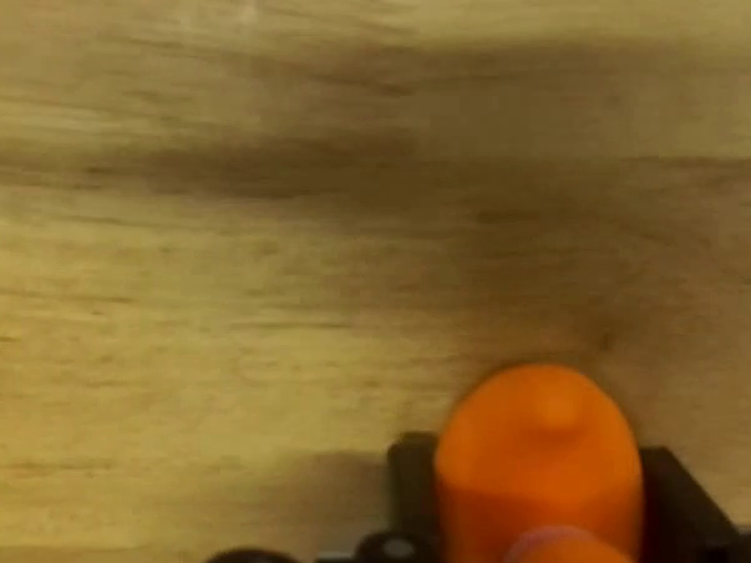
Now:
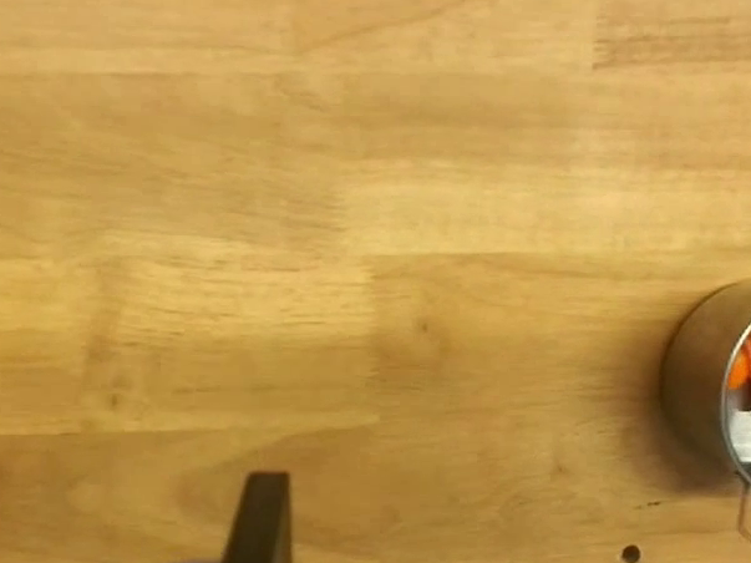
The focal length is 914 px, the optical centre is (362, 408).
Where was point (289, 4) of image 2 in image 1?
out of view
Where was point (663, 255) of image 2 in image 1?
out of view
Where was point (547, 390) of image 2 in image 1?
out of view
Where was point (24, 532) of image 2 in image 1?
out of view
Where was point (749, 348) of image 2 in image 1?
out of view
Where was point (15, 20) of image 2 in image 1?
out of view
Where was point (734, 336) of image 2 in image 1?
out of view
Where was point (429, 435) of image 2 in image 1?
out of view
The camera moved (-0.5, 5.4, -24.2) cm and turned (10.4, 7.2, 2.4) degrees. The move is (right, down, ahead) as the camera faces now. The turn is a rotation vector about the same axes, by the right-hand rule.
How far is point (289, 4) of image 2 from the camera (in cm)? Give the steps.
Same point in image 1: out of view, so can't triangulate
Estimated depth ≈ 38.2 cm
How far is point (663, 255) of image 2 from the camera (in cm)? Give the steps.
Same point in image 1: out of view, so can't triangulate
Estimated depth ≈ 41.5 cm
